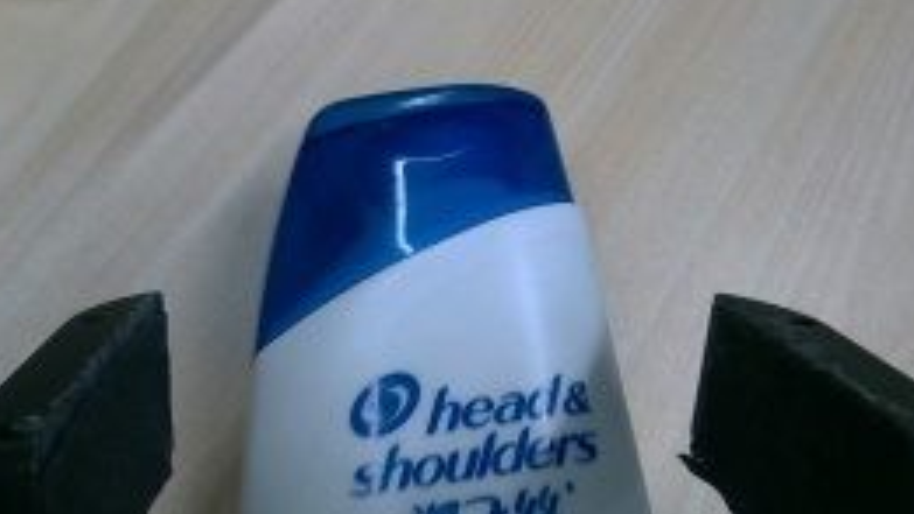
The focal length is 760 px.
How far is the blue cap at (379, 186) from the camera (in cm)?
11.7
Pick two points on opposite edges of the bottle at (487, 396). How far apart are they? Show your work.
Real span ≈ 5.0 cm
Opposite edges: (257, 396), (621, 396)
Apparent span = 621 − 257 = 364 px
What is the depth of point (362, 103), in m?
0.113
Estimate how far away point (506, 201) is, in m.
0.107
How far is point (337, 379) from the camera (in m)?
0.101
